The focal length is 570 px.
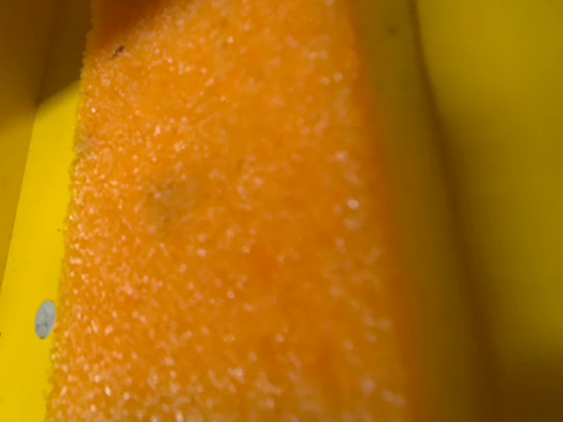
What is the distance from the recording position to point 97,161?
112 millimetres

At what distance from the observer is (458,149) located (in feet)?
0.301

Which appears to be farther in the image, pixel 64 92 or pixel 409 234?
pixel 64 92

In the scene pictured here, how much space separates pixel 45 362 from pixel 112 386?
5.9 cm

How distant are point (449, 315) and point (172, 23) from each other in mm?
68

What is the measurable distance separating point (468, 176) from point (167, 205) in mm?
44

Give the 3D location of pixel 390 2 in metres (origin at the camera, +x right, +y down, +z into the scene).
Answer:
(0.015, -0.030, 0.094)

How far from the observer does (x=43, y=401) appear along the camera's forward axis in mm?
137

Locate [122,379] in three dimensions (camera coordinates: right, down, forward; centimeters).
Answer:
(-2.6, 2.6, 9.2)

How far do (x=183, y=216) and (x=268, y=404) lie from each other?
31mm

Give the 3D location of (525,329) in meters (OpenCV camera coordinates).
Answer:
(0.027, 0.013, 0.082)

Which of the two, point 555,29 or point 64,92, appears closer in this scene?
point 555,29

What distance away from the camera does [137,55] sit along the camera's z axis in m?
0.115

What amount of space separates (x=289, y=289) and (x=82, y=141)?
0.064m

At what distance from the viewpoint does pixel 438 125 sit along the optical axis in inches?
3.71

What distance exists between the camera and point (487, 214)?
0.287 ft

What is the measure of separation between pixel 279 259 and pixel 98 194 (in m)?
0.047

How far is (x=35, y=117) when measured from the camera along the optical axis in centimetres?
18.4

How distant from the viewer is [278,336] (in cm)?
7.8

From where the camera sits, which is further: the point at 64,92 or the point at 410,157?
the point at 64,92

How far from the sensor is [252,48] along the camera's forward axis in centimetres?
9.3
